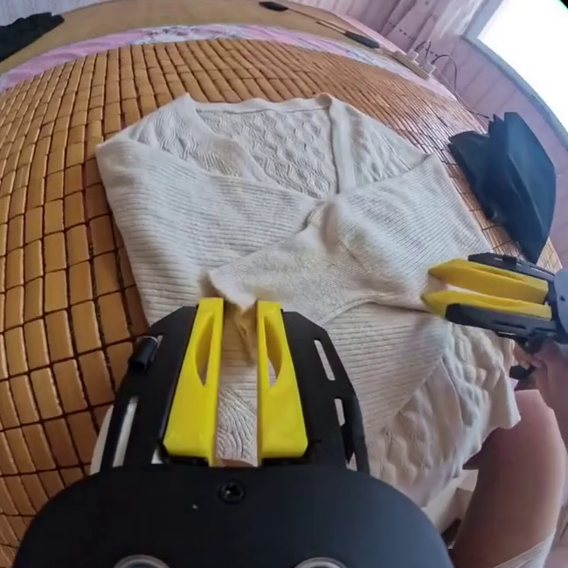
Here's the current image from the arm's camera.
(1) Pick the farther one: the point at (67, 327) or the point at (431, 349).
Solution: The point at (431, 349)
(2) Locate a beige cardigan with one point. Don't guess: give "N/A" if it isn't shown.
Solution: (273, 160)
(3) Quick check: how far is the point at (72, 301) from the point at (70, 231)? Report lengths in centimeters.
Solution: 6.9 centimeters
